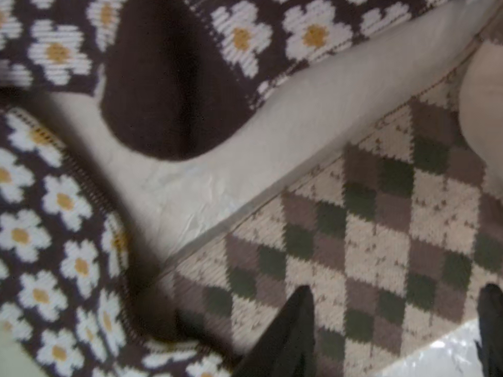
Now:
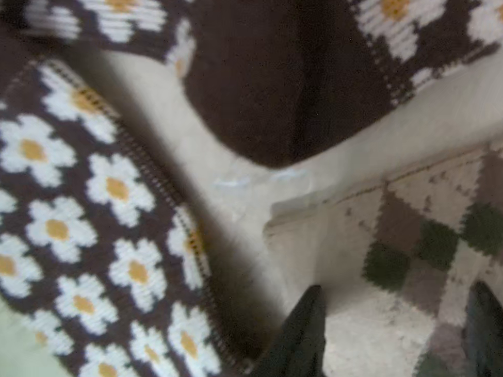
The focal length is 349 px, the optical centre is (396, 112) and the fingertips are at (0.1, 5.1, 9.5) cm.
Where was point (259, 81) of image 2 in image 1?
[145, 101]
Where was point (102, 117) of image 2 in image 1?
[52, 148]
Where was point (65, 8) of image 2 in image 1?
[21, 65]
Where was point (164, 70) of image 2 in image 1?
[96, 104]
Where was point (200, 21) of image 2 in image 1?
[108, 64]
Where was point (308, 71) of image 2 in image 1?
[185, 92]
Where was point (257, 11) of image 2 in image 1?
[142, 54]
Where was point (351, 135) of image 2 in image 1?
[231, 135]
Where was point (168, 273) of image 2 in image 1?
[100, 266]
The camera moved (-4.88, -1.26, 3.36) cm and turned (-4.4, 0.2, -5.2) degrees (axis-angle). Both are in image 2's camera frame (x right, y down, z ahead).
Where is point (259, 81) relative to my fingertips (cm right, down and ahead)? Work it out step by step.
Match in image 1: (145, 101)
Lens distortion: small
With the camera's turn undone = (145, 101) rotated by (4.4, -0.2, 5.2) degrees = (144, 51)
Shift in x = 144 - 259 = -115 px
Pixels from centre = 144 - 396 = -252 px
Depth = (focal length * move right - pixels from centre * move ahead) / shift = (349 * (-4.88) - (-252) * 3.36) / (-115) = (-1703.12 - (-846.72)) / (-115) = -856.4 / (-115) = 7.4 cm
Right of the camera = (x - centre x) * depth / focal length = (259 - 396) * 7.4 / 349 = -2.9 cm
Down from the camera = (y - centre y) * depth / focal length = (81 - 112) * 7.4 / 349 = -0.7 cm
Offset = (right, down, depth) - fingertips = (-2.9, -0.7, 7.4) - (0.1, 5.1, 9.5) = (-3.0, -5.8, -2.1) cm
Is that point where the fingertips would close? no
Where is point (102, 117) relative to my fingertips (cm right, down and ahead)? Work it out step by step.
Match in image 1: (52, 148)
Lens distortion: small
With the camera's turn undone = (52, 148) rotated by (4.4, -0.2, 5.2) degrees = (49, 90)
Shift in x = 49 - 102 = -53 px
Pixels from centre = 49 - 396 = -347 px
Depth = (focal length * move right - pixels from centre * move ahead) / shift = (349 * (-4.88) - (-347) * 3.36) / (-53) = (-1703.12 - (-1165.92)) / (-53) = -537.2 / (-53) = 10.1 cm
Right of the camera = (x - centre x) * depth / focal length = (102 - 396) * 10.1 / 349 = -8.5 cm
Down from the camera = (y - centre y) * depth / focal length = (117 - 112) * 10.1 / 349 = 0.1 cm
Offset = (right, down, depth) - fingertips = (-8.5, 0.1, 10.1) - (0.1, 5.1, 9.5) = (-8.6, -5.0, 0.6) cm
Is that point where the fingertips would close? no
